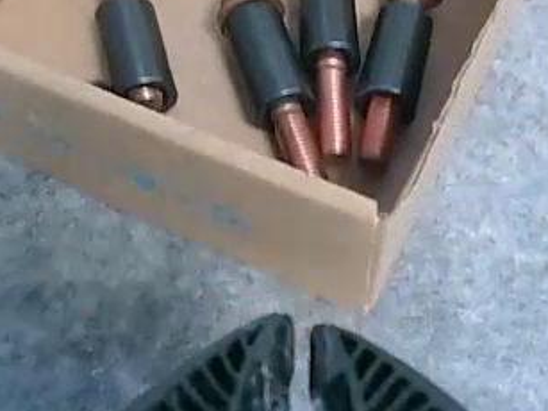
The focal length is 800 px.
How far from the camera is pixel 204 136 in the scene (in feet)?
0.58

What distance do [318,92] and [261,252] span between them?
5.4cm

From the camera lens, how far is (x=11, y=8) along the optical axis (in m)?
0.26

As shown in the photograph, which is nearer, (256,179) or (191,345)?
(256,179)

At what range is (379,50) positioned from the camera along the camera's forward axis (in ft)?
0.76

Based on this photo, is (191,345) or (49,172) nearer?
(191,345)

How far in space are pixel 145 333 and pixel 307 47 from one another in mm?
93

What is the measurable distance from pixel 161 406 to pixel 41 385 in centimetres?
10.9

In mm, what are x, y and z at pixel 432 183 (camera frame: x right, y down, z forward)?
(41, -6, 206)

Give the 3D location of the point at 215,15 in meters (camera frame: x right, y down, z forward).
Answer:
(-0.019, -0.061, 0.259)

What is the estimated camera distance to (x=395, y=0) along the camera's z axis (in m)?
0.24

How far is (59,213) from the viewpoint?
9.00 inches

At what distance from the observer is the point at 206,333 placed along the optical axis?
0.684ft

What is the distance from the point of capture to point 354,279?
0.631 feet

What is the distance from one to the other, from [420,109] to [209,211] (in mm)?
76

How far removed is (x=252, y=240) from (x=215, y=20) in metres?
0.09

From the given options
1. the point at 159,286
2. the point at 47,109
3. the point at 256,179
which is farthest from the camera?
the point at 159,286

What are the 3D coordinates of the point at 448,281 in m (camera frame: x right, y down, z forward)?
(0.046, 0.020, 0.211)

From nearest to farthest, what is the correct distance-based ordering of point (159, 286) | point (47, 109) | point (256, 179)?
point (256, 179), point (47, 109), point (159, 286)

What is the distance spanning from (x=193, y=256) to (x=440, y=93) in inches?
3.45

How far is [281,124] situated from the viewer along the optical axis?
0.23 meters

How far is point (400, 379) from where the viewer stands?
0.359ft

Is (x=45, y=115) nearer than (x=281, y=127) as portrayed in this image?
Yes
